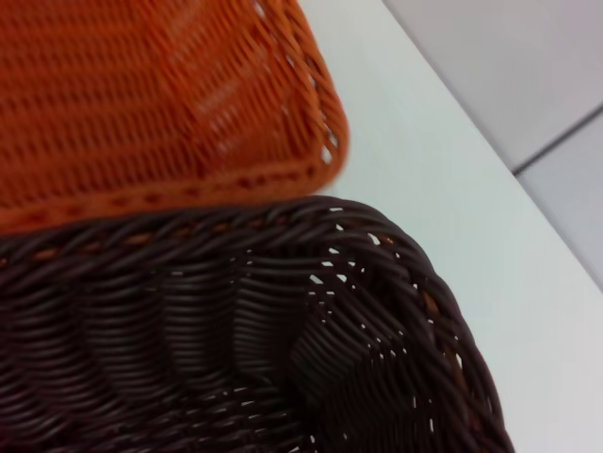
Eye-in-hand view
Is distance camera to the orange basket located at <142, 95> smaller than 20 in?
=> Yep
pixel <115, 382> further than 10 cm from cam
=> Yep
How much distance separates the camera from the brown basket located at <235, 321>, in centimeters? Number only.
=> 21.8
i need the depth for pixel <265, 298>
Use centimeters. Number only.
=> 21.2
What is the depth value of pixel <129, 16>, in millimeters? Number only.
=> 309
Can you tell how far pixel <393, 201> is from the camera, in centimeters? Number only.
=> 34.1
